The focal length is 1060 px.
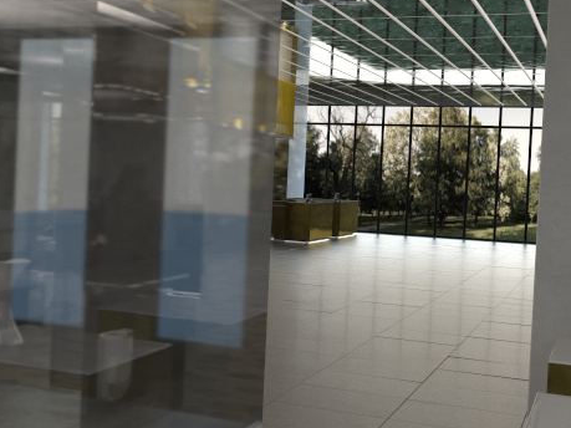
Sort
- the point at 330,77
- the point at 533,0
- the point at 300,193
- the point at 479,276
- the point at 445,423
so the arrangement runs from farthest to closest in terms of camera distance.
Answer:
the point at 300,193, the point at 330,77, the point at 479,276, the point at 533,0, the point at 445,423

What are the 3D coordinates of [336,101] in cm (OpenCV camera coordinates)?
(210, -505, 4998)

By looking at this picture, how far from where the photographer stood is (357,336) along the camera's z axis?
1776cm

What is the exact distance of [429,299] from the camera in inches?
957

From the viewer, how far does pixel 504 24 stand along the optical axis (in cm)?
2473

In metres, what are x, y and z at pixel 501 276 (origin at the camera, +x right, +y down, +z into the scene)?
(5.53, 1.67, 31.63)

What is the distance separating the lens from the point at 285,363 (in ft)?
48.0

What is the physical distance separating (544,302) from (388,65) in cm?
2229

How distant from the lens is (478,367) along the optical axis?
620 inches

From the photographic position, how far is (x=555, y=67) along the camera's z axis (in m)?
12.0

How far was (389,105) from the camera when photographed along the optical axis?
169 feet

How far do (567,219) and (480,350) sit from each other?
18.8 feet

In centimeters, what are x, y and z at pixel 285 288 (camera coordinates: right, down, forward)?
(-7, 163, 2445)

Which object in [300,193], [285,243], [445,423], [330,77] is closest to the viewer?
[445,423]

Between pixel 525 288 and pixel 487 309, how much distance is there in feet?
18.8

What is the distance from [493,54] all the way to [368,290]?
8.59 meters

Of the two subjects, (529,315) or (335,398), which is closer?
(335,398)

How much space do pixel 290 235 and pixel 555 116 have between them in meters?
30.2

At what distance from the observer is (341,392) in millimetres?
13021

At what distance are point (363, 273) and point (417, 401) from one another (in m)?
16.9

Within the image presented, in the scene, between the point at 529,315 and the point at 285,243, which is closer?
the point at 529,315

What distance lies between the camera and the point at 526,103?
160 ft
